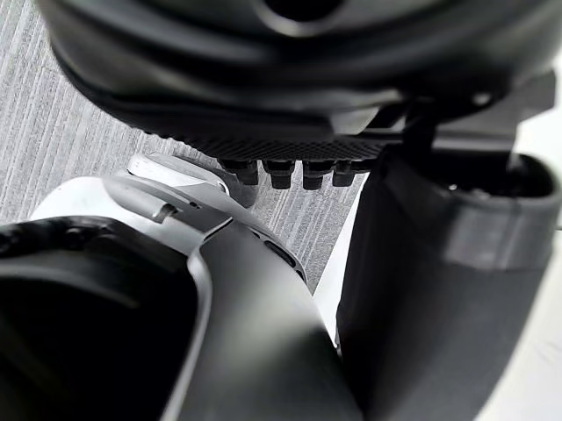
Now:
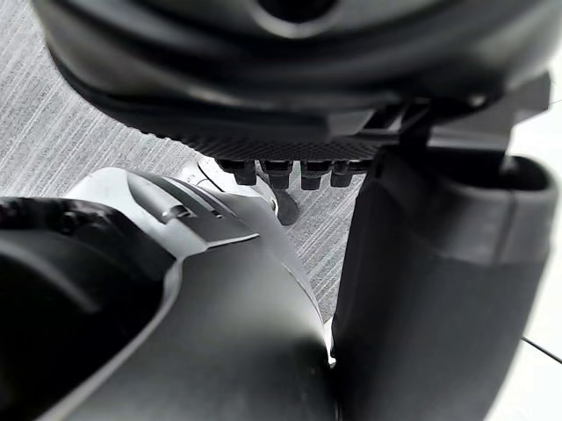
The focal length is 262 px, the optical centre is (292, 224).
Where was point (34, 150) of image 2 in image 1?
out of view
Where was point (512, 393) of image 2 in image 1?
hidden
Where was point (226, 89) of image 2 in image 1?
on the gripper
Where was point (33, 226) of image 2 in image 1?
on the gripper
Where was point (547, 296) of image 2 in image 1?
hidden
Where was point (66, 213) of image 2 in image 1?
on the gripper
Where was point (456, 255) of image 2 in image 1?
on the gripper
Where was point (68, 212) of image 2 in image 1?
on the gripper
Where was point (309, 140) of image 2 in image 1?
on the gripper
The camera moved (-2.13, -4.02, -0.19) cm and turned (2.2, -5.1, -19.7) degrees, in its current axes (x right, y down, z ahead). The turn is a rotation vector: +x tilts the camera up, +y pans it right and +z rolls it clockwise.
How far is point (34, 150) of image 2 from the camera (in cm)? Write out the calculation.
In image 1: out of view, so can't triangulate
Estimated depth ~ 58.1 cm
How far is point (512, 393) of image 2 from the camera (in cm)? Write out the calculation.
In image 1: hidden, so can't triangulate
Estimated depth ~ 23.4 cm
